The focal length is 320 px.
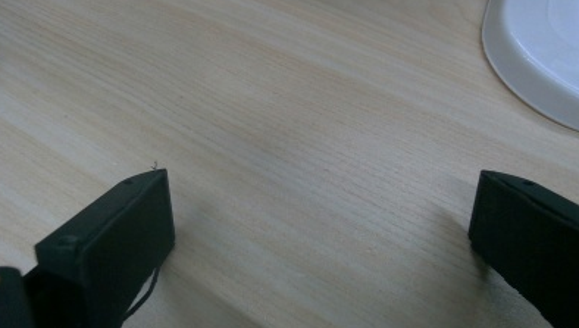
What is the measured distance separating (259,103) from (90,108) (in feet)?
0.209

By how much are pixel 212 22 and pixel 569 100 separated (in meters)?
0.141

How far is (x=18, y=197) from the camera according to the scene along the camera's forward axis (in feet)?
0.340

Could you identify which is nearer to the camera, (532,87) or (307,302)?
(307,302)

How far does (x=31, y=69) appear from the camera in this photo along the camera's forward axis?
129 millimetres

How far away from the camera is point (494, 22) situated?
0.419ft

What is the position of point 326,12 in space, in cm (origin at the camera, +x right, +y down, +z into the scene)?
(1.7, -6.9, 14.3)

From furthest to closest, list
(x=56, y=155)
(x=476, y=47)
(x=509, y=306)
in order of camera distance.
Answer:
1. (x=476, y=47)
2. (x=56, y=155)
3. (x=509, y=306)

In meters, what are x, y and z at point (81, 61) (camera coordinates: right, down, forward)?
(-0.086, -0.042, 0.131)

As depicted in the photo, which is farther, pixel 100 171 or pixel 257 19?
pixel 257 19

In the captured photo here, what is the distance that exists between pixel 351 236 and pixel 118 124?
0.091m

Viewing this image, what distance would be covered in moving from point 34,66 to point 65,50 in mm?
13

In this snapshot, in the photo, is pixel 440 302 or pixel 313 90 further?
pixel 313 90

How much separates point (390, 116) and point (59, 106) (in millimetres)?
124

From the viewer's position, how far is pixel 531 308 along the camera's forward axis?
0.088 meters

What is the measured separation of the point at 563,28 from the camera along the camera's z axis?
0.126 meters

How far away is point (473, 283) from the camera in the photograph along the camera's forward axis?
0.299ft

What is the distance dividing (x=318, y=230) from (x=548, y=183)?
0.079 m

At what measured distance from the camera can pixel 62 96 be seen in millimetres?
122

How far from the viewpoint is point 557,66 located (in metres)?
0.111

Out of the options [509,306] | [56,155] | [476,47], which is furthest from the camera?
[476,47]

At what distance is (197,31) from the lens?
138 millimetres

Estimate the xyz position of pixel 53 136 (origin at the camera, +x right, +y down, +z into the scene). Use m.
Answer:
(-0.085, -0.010, 0.114)
